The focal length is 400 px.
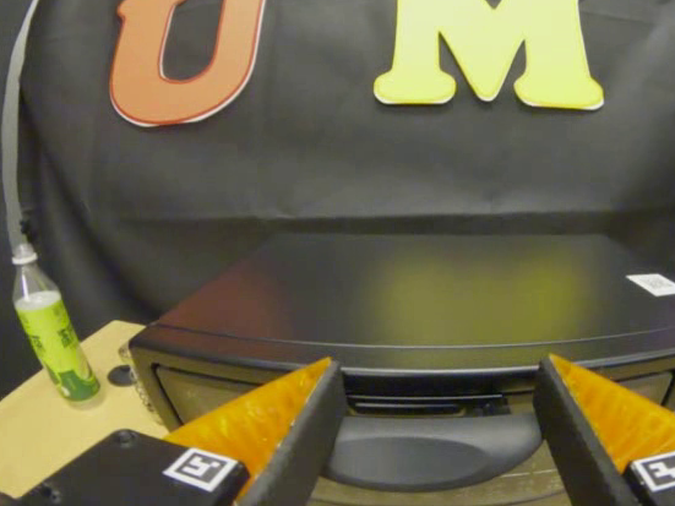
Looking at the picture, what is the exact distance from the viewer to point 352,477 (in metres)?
0.11

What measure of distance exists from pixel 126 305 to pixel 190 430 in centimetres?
57.9

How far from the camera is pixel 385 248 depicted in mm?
307

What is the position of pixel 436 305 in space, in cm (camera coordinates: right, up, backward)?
(5.0, -3.1, -19.6)

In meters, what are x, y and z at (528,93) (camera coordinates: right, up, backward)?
(0.244, 0.244, -0.437)

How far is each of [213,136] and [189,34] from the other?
0.20 meters

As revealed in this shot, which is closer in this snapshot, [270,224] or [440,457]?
[440,457]

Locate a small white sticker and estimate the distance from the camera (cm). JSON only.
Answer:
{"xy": [657, 283], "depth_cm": 17.6}

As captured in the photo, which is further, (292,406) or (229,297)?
(229,297)

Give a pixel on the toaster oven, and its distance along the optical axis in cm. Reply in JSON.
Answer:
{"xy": [434, 309], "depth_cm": 19.2}

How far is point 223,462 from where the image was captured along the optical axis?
0.08 meters

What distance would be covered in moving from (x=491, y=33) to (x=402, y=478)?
0.57 m

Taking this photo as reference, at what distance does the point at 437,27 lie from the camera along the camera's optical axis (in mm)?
441

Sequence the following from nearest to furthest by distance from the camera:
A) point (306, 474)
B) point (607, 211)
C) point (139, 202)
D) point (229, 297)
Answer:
point (306, 474) → point (229, 297) → point (607, 211) → point (139, 202)

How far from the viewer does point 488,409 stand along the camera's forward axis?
135 millimetres

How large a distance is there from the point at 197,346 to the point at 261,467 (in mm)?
91

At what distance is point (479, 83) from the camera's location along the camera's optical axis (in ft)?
1.46

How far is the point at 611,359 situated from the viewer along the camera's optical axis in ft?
0.40

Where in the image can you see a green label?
(50,328)

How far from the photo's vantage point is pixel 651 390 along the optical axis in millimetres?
120
